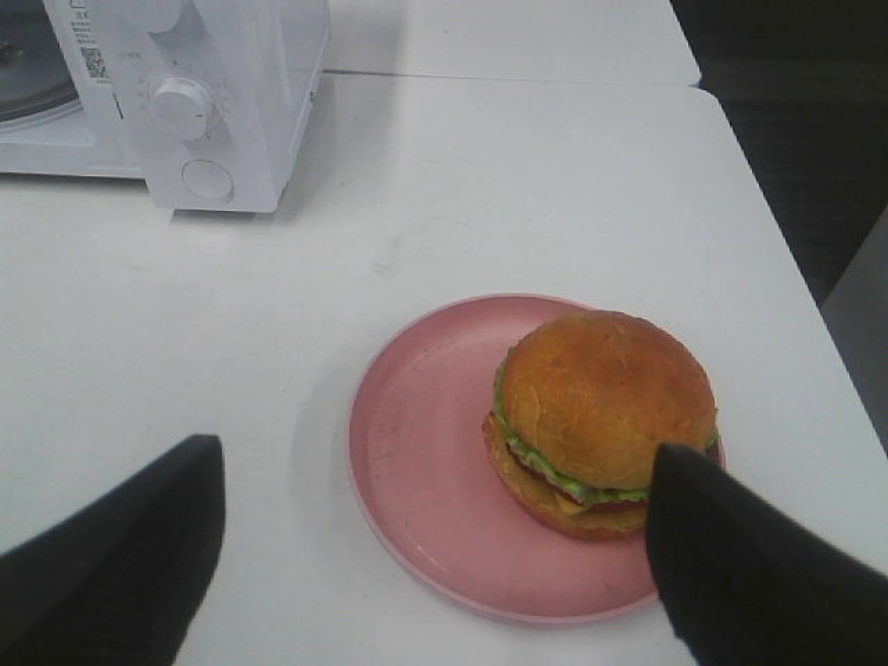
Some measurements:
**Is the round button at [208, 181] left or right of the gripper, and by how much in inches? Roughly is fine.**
Left 6 inches

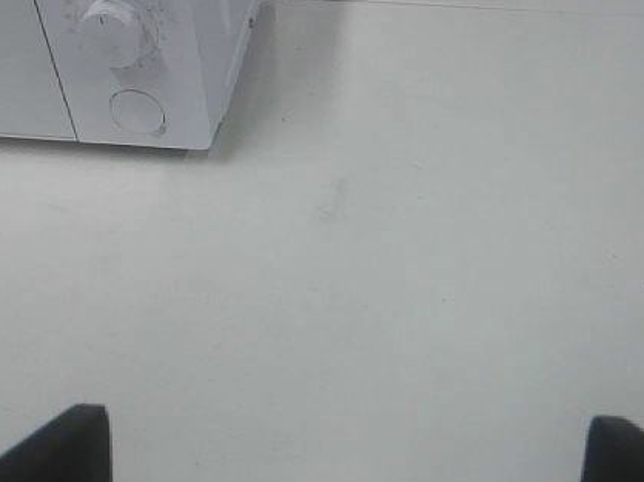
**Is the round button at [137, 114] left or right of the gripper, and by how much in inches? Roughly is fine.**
Left 5 inches

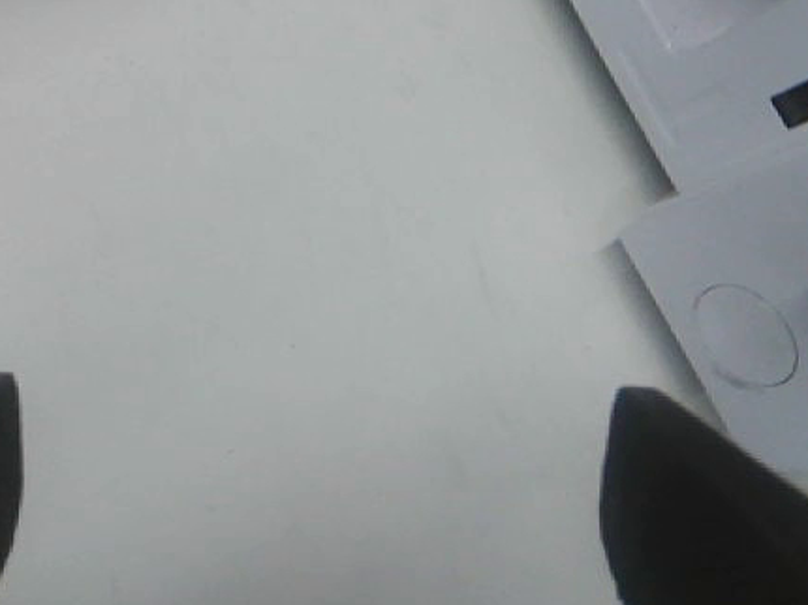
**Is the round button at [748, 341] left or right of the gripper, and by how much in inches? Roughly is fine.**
Right 5 inches

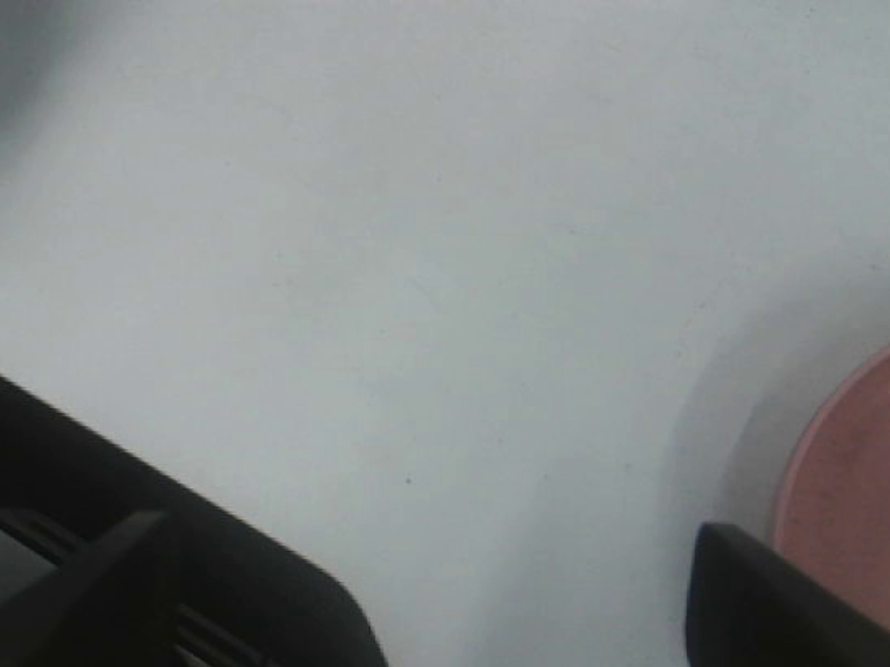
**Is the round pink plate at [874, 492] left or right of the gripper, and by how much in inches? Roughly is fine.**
Right 6 inches

